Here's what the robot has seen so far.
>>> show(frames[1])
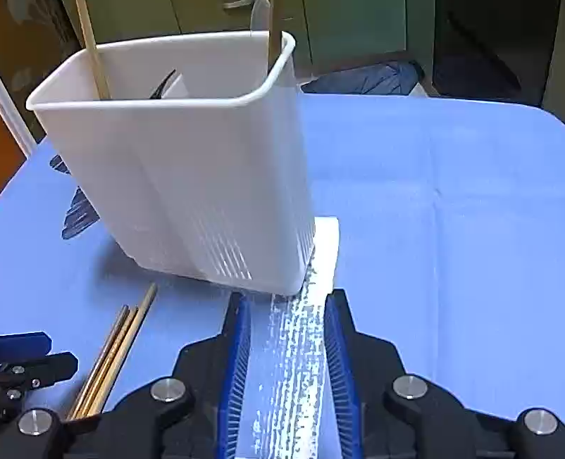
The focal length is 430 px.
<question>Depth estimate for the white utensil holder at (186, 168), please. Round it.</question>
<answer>0.20 m</answer>
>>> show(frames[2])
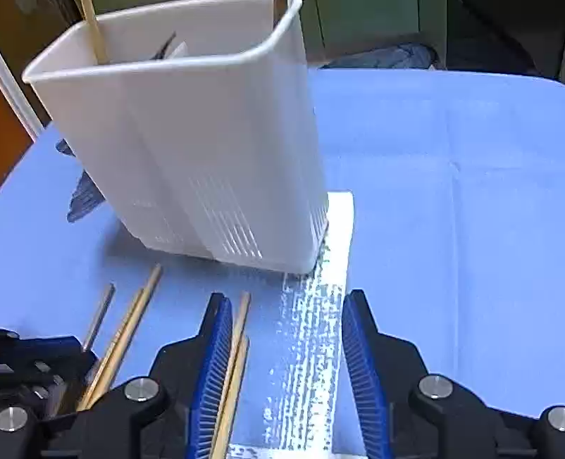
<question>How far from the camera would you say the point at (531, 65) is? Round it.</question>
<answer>0.85 m</answer>
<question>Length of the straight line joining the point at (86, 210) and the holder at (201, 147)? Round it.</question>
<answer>0.21 m</answer>
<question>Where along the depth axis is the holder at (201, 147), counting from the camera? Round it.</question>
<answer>0.19 m</answer>
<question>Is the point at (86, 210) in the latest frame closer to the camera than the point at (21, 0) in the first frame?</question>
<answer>yes</answer>
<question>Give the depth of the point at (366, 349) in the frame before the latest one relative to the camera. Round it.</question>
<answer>0.10 m</answer>
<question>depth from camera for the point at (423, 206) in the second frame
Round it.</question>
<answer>0.29 m</answer>
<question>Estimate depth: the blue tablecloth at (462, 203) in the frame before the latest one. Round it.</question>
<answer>0.31 m</answer>
